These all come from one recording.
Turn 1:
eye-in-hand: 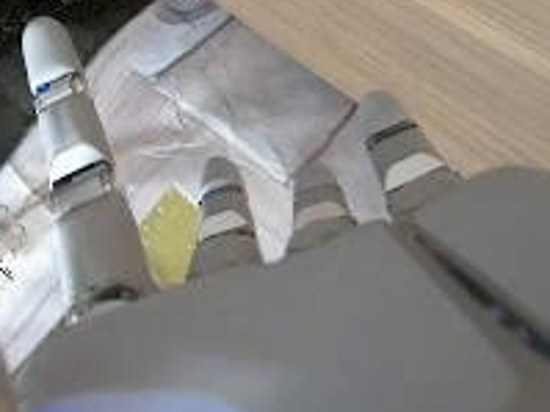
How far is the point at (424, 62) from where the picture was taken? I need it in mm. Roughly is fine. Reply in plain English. Estimated at 423 mm.
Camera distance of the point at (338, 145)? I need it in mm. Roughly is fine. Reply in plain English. I'd say 548 mm.
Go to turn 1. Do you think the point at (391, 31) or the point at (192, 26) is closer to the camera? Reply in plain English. The point at (391, 31), by the look of it.
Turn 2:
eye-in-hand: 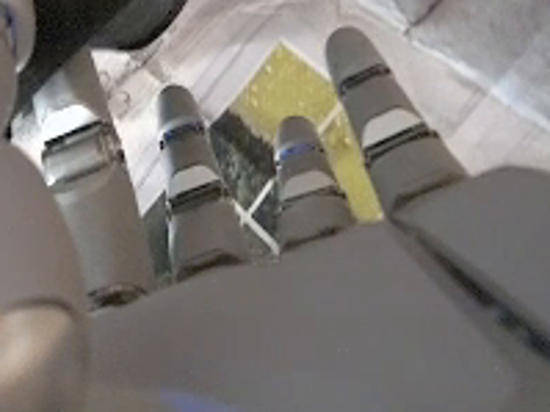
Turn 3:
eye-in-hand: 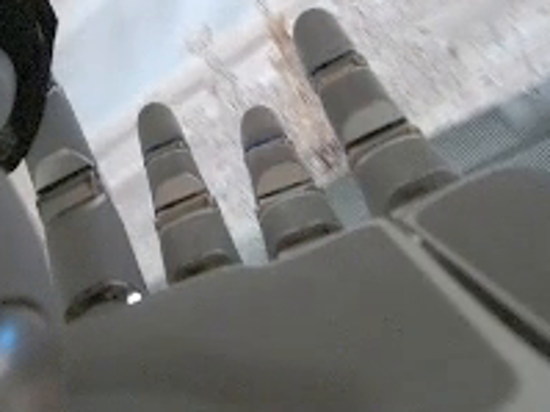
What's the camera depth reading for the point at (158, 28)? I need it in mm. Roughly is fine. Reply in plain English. It's about 387 mm away.
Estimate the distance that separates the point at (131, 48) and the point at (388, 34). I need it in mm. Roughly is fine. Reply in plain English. ~178 mm
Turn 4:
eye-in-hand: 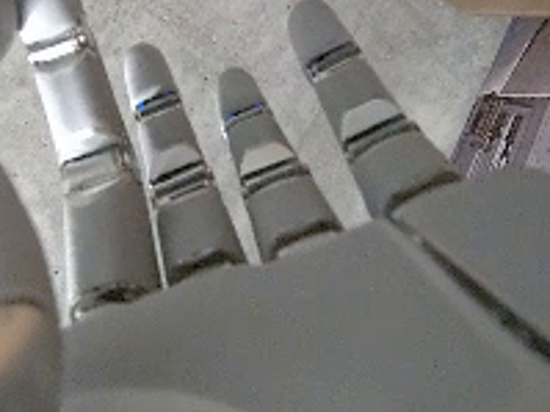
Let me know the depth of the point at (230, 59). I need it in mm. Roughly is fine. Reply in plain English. 920 mm or so.
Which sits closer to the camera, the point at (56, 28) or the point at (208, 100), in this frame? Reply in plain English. It looks like the point at (56, 28) is nearer.
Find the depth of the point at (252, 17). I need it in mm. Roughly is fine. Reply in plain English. Depth: 918 mm.
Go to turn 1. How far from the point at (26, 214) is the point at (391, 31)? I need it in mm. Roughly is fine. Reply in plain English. 373 mm or so.
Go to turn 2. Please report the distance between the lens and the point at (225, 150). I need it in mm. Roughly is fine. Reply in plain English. Around 539 mm.
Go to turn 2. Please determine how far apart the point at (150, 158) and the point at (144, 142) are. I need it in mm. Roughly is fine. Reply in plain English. Straight line: 17 mm.
